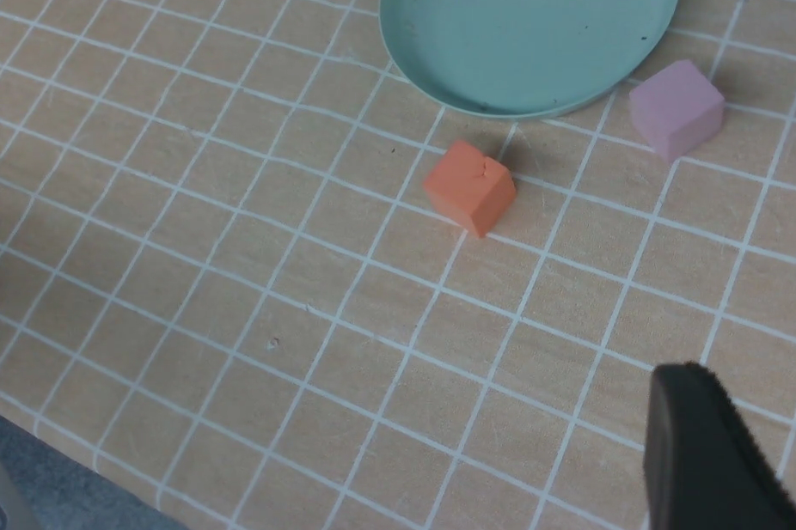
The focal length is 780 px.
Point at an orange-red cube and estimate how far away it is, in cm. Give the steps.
Location: (467, 185)
Opposite edges: (438, 163), (503, 213)
Apparent size = sqrt((503 - 438)^2 + (213 - 163)^2) = 82 px
True size ≈ 4.8 cm
Distance = focal length * true size / apparent size = 780 * 4.8 / 82 = 45.7 cm
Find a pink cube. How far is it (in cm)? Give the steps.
Location: (676, 103)
Opposite edges: (641, 133), (713, 85)
Apparent size = sqrt((713 - 641)^2 + (133 - 85)^2) = 87 px
True size ≈ 4.5 cm
Distance = focal length * true size / apparent size = 780 * 4.5 / 87 = 40.3 cm
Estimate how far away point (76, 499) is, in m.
1.095
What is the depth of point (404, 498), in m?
0.406
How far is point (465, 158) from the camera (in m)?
0.435
